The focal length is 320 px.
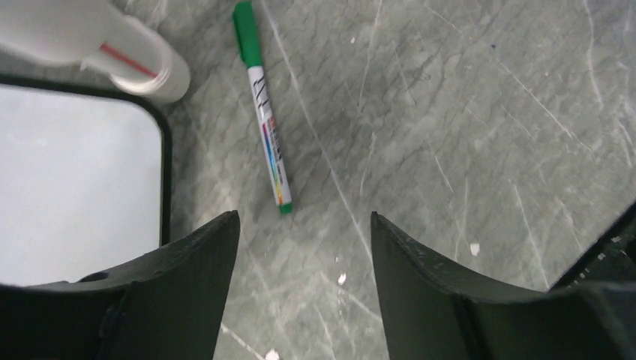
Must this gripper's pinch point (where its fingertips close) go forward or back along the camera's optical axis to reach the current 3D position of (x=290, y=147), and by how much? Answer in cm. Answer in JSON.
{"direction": "forward", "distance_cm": 7.9}

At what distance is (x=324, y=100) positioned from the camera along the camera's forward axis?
8.98 inches

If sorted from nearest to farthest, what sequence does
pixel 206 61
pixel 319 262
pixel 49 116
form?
pixel 49 116, pixel 206 61, pixel 319 262

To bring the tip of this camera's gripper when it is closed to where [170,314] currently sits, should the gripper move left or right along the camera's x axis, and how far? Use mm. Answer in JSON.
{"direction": "left", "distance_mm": 32}

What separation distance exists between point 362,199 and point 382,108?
2.65 inches

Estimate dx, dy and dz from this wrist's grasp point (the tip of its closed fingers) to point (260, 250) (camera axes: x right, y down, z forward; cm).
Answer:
(-3.4, 3.1, 8.3)

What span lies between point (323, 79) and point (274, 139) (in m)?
0.055

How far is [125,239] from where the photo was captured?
17.9cm

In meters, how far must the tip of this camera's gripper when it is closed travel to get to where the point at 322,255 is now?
0.096

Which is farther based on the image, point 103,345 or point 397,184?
point 397,184

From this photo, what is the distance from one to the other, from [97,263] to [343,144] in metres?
0.165

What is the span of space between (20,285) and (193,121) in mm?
126

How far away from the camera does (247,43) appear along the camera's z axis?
211mm

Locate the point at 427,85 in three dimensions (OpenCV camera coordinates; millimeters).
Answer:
(80, -71, 236)

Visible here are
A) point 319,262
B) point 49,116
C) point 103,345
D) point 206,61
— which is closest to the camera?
point 103,345

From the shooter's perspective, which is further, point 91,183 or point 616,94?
point 616,94

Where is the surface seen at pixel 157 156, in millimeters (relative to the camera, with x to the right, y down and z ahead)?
(-90, -15, 183)

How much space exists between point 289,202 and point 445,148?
4.83 inches

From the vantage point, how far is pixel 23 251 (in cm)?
15.2

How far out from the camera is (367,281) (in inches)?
9.58

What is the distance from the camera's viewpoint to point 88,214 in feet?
0.545

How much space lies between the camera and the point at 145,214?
0.600ft

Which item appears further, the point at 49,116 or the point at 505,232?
the point at 505,232

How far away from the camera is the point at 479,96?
24.1 centimetres

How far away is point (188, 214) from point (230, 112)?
0.249 ft

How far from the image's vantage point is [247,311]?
0.770ft

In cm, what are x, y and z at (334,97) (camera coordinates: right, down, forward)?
(1.3, -6.0, 22.9)
